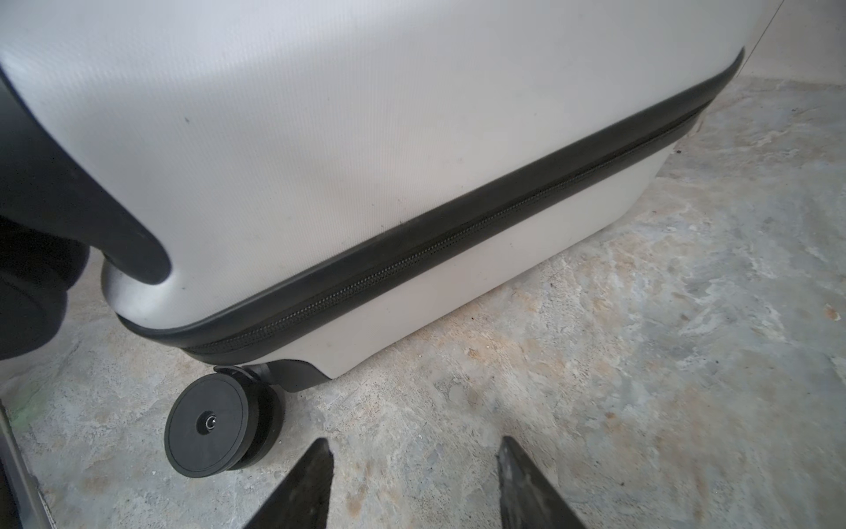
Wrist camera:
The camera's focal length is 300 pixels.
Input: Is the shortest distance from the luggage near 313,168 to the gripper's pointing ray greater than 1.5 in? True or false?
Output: true
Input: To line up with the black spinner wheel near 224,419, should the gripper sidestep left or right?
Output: left
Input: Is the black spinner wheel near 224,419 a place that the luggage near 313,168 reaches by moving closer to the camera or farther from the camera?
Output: farther
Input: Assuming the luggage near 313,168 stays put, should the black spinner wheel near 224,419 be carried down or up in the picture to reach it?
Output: up
